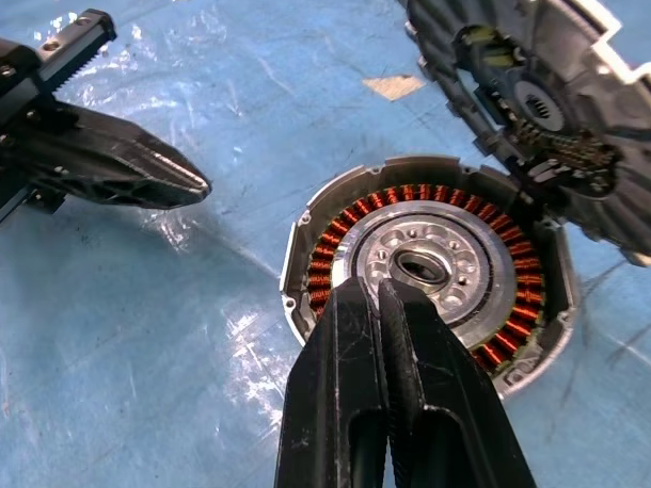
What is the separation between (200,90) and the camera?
265 mm

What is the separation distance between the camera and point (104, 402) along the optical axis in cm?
16.2

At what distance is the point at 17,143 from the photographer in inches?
5.98

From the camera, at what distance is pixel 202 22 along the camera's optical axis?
1.043 feet

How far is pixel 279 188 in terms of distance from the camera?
210 mm

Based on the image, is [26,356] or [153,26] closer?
[26,356]

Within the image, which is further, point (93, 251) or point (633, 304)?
point (93, 251)

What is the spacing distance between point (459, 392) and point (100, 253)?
0.192 m

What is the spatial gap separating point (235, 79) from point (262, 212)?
0.375 feet

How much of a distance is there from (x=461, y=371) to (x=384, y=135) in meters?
0.175

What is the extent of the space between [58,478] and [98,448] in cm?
1.6

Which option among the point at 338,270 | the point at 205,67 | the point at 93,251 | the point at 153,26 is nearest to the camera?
the point at 338,270

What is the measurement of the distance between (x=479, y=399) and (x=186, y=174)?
0.125 metres

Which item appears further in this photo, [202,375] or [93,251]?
[93,251]

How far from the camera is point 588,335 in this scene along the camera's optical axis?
0.149 metres

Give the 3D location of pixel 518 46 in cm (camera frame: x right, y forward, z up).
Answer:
(4.2, 9.2, 4.3)

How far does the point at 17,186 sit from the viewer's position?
0.532 ft

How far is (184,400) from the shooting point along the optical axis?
0.158 meters

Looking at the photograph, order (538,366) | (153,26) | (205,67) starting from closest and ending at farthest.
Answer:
1. (538,366)
2. (205,67)
3. (153,26)

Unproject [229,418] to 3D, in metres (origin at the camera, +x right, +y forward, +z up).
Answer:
(-0.035, 0.152, -0.064)

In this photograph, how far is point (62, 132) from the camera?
15.3 cm

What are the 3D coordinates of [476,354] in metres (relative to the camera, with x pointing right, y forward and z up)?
(0.046, 0.127, -0.034)

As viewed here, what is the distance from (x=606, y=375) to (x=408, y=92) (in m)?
0.170
